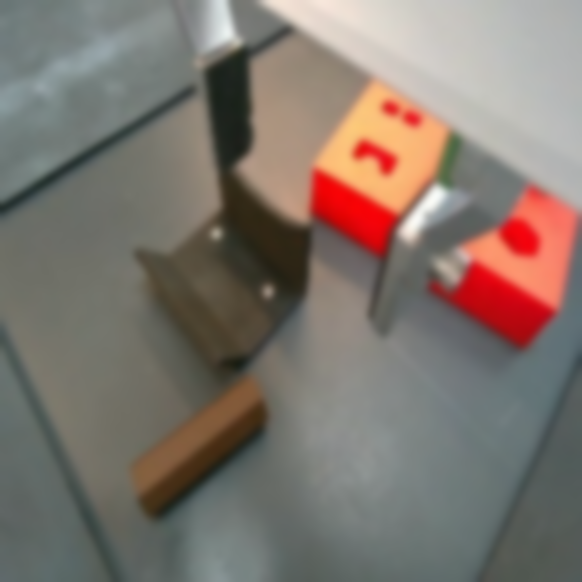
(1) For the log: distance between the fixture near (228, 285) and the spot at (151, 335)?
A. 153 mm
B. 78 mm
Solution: B.
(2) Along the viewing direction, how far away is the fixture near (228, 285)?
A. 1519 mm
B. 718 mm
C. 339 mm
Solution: C.
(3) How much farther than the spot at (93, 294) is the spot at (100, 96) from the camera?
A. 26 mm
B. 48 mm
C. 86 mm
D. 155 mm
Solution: C.
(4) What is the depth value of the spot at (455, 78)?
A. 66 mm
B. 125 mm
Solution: A.
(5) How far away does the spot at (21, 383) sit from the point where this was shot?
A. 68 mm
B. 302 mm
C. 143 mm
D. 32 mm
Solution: B.
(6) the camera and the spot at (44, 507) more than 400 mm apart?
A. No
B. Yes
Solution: A.
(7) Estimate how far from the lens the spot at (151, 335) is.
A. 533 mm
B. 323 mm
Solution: B.
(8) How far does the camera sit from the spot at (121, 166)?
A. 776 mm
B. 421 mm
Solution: B.
